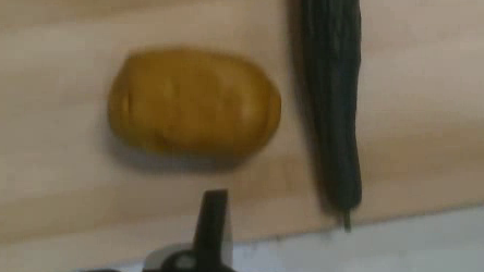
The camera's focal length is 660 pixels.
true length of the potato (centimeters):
9.2
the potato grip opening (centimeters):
5.8
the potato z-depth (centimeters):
34.1
